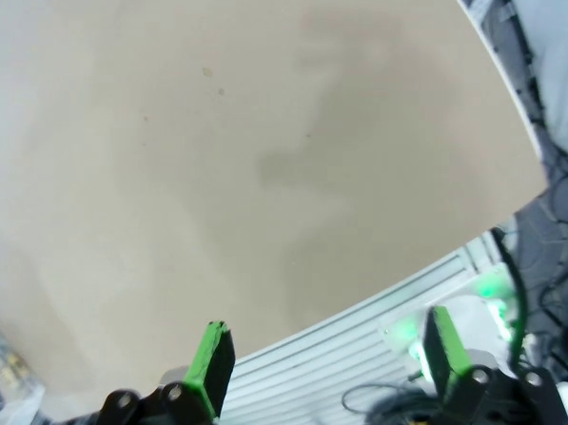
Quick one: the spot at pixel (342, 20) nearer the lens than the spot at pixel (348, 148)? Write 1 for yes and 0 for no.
1
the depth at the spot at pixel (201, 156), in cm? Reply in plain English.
The spot at pixel (201, 156) sits about 31.9 cm away.
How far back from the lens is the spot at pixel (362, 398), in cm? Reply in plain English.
59.8 cm, roughly.
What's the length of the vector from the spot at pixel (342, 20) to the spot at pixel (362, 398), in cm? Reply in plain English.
About 64.0 cm.
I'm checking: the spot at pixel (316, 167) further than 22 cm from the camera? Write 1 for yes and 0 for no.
1
